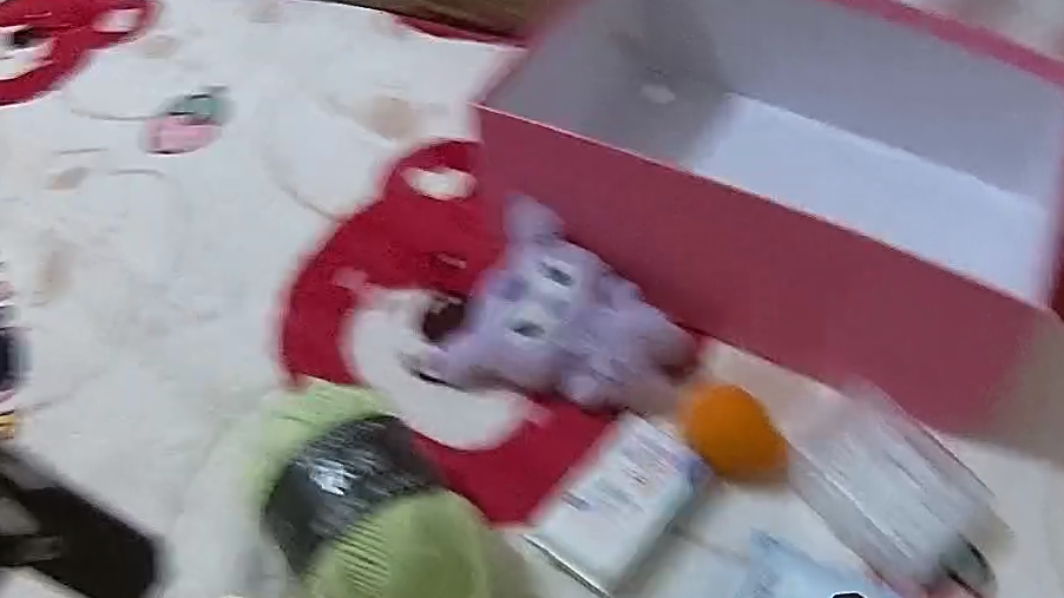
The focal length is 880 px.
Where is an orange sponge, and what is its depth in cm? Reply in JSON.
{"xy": [733, 428], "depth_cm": 39.5}
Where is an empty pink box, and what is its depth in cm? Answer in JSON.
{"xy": [762, 263], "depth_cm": 39.2}
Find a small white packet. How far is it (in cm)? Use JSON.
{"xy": [626, 499], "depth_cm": 38.3}
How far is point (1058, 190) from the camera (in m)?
0.370
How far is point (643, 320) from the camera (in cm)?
42.4
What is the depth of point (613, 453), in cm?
39.9
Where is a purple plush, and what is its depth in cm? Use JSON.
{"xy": [567, 322], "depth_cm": 42.5}
